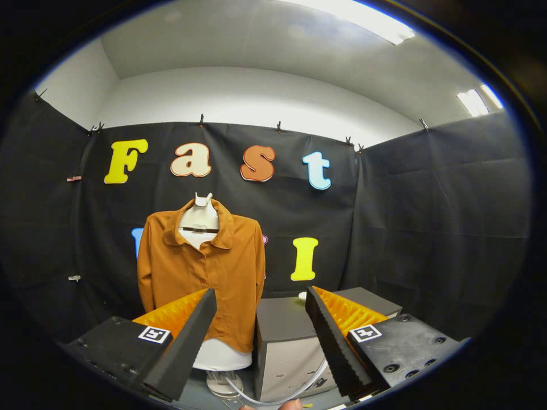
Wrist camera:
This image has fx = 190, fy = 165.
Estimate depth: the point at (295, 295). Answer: approximately 39.9in
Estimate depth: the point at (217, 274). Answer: approximately 20.9in
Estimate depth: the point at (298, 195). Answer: approximately 42.6in
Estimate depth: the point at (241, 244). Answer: approximately 22.4in
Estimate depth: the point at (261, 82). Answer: approximately 48.4in
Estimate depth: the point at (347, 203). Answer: approximately 45.7in
